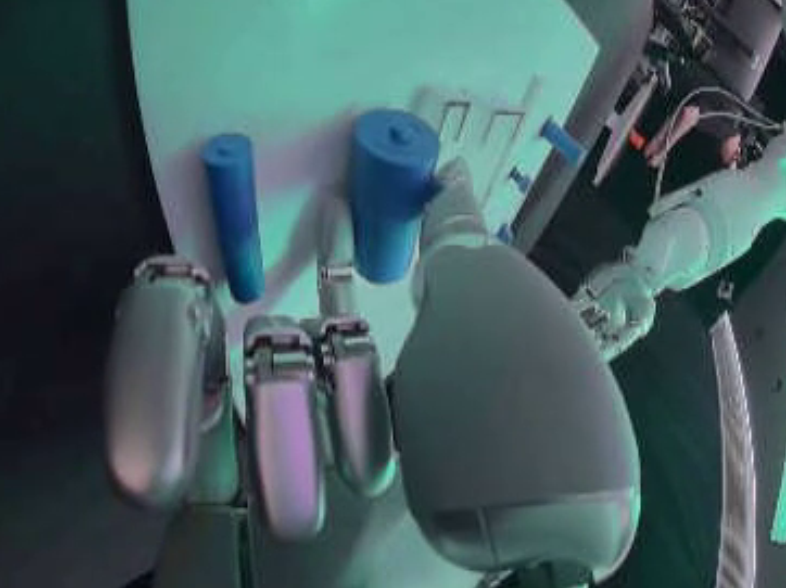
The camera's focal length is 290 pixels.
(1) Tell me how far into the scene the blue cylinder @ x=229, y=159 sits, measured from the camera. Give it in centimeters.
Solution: 6.8 centimeters
